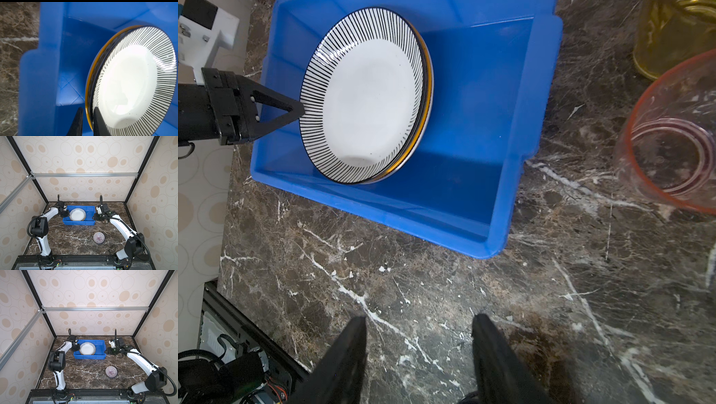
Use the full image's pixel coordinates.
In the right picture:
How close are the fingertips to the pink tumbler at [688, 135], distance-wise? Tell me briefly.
0.262 meters, roughly.
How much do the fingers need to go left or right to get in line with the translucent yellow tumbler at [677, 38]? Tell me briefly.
Close to 0.167 meters right.
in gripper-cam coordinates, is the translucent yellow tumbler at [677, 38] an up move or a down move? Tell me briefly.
Looks like up.
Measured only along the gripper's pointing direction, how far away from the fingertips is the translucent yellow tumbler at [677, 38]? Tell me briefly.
Still 0.111 meters.
